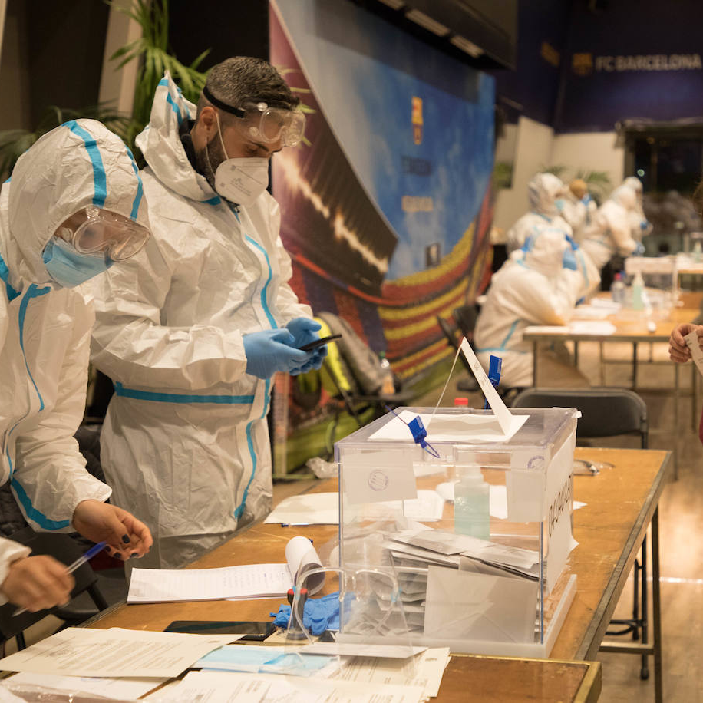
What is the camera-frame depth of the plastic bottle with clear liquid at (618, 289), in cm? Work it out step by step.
Edges: (621, 272), (617, 303)
Actual span parallel to the image plane ≈ 22.4 cm
Apparent span = sqrt((621 - 617)^2 + (303 - 272)^2) = 31 px
Focal length ≈ 940 px
Depth = focal length * actual span / apparent span = 940 * 22.4 / 31 = 679.2 cm
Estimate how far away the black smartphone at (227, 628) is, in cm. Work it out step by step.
Edges: (165, 628), (275, 630)
Actual span parallel to the image plane ≈ 18.1 cm
Apparent span = sqrt((275 - 165)^2 + (630 - 628)^2) = 110 px
Depth = focal length * actual span / apparent span = 940 * 18.1 / 110 = 154.7 cm
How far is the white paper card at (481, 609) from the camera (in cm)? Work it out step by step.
Edges: (425, 602), (536, 611)
Actual span parallel to the image plane ≈ 16.9 cm
Apparent span = sqrt((536 - 425)^2 + (611 - 602)^2) = 111 px
Depth = focal length * actual span / apparent span = 940 * 16.9 / 111 = 143.1 cm
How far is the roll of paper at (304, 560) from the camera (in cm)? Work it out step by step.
Edges: (296, 536), (314, 594)
Actual span parallel to the image plane ≈ 11.4 cm
Apparent span = sqrt((314 - 296)^2 + (594 - 536)^2) = 61 px
Depth = focal length * actual span / apparent span = 940 * 11.4 / 61 = 175.7 cm
